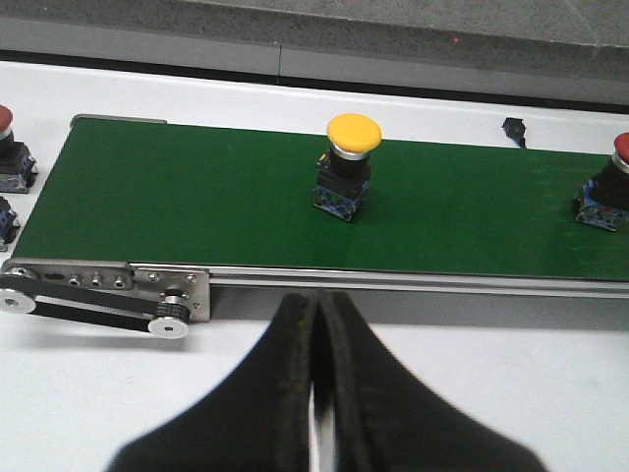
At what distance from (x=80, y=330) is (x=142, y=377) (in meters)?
0.062

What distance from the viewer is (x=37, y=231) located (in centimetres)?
32.8

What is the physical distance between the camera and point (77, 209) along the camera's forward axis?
345 millimetres

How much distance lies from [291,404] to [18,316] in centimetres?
36.4

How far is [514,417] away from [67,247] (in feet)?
1.103

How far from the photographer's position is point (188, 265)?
1.066ft

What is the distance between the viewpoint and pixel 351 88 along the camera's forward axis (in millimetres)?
612

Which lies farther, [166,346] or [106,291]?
[166,346]

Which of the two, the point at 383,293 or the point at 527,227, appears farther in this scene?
the point at 383,293

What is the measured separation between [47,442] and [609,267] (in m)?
0.409

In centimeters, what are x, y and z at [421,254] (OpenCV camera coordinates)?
(7.8, 3.0, 35.6)

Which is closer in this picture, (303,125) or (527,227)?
(527,227)

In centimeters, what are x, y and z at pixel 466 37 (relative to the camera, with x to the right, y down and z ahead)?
(17.2, -20.1, 55.4)

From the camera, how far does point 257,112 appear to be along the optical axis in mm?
558

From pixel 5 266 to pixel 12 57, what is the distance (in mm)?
374

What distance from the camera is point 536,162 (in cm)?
44.3

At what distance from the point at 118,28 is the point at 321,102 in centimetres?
24.3

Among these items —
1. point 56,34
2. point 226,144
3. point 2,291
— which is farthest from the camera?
point 56,34

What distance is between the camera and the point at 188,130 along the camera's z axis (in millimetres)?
418

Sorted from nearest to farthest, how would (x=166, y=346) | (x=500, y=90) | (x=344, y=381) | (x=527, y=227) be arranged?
1. (x=344, y=381)
2. (x=166, y=346)
3. (x=527, y=227)
4. (x=500, y=90)

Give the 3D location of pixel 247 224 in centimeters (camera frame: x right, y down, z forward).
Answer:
(-5.0, 0.8, 35.5)

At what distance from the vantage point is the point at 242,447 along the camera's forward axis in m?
0.058

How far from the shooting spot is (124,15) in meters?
0.529
